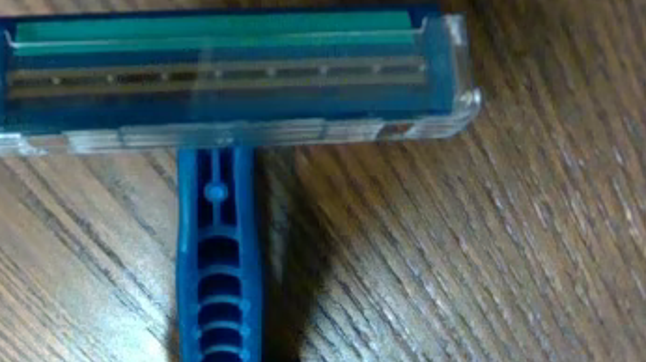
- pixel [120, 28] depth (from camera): 54 mm
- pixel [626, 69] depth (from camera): 71 mm
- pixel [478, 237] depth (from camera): 83 mm
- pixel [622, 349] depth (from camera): 93 mm
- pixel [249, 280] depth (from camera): 76 mm
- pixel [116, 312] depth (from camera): 90 mm
